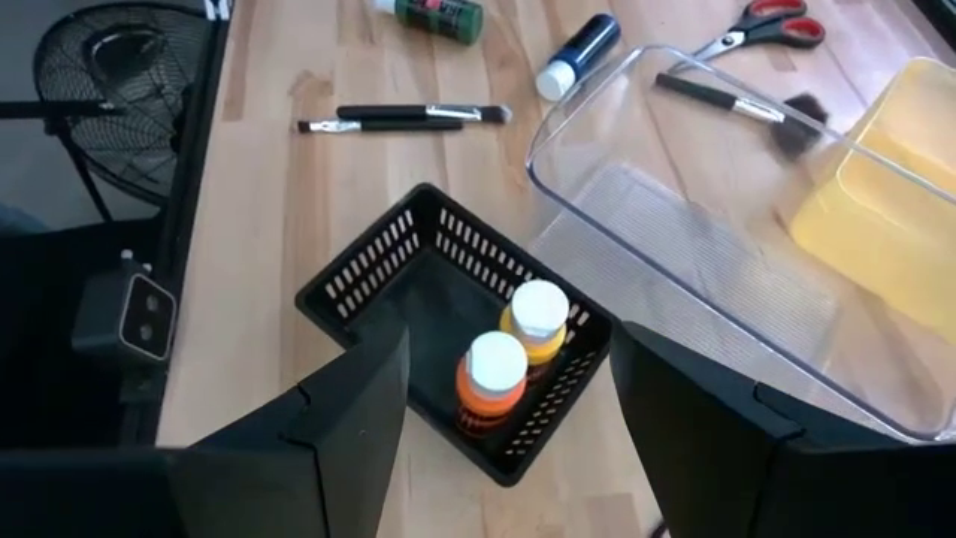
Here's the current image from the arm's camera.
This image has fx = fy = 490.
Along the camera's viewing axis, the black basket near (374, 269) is thirty-one centimetres out.
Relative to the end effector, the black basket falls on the left.
